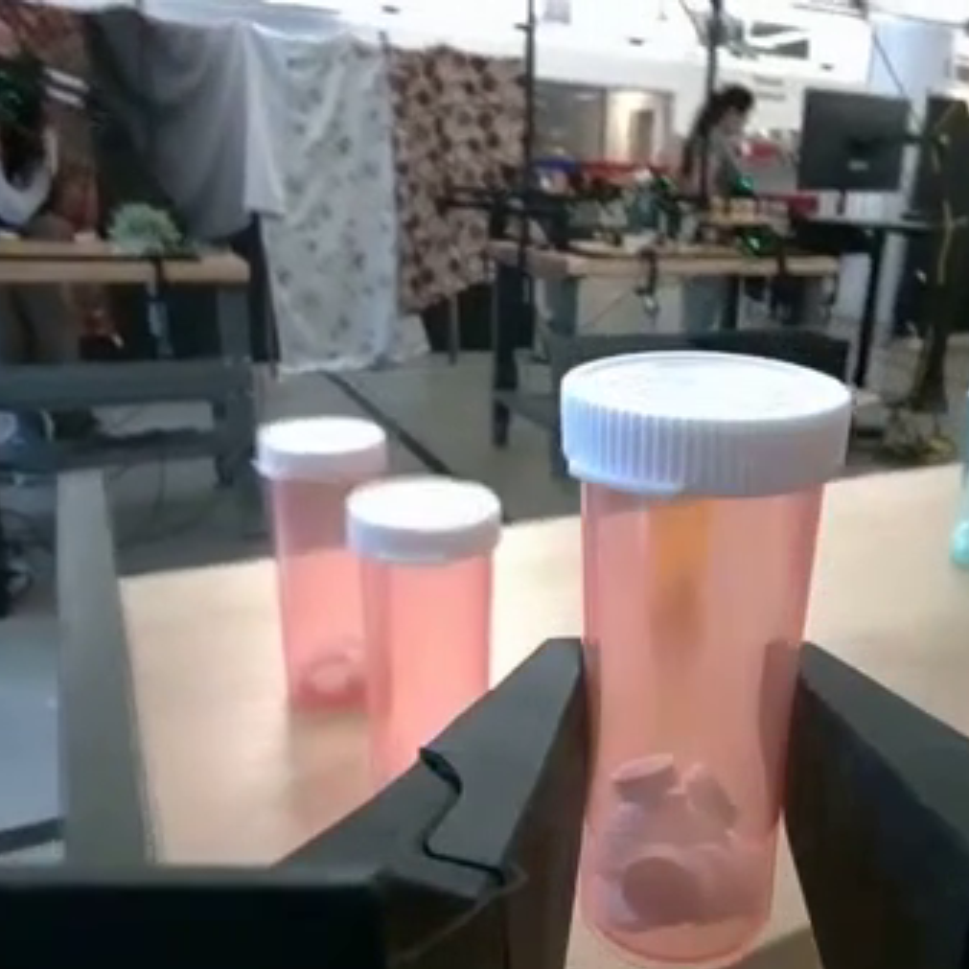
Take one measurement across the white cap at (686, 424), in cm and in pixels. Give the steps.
True size ≈ 2.5 cm
Endpoints: (562, 424), (849, 424)
Apparent size = 849 − 562 = 287 px
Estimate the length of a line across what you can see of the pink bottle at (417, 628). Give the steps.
True size ≈ 2.2 cm
Endpoints: (366, 628), (490, 628)
Apparent size = 490 − 366 = 124 px
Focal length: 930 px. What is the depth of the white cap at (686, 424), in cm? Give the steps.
Depth = focal length × true size ÷ apparent size = 930 × 2.5 ÷ 287 = 8.1 cm
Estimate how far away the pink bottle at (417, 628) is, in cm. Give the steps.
Depth = focal length × true size ÷ apparent size = 930 × 2.2 ÷ 124 = 16.5 cm
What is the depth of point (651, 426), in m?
0.08
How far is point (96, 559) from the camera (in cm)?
20.4
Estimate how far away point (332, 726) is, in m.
0.21
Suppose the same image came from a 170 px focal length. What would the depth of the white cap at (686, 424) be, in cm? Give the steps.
Depth = focal length × true size ÷ apparent size = 170 × 2.5 ÷ 287 = 1.5 cm
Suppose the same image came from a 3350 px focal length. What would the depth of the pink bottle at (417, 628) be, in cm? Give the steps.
Depth = focal length × true size ÷ apparent size = 3350 × 2.2 ÷ 124 = 59.4 cm
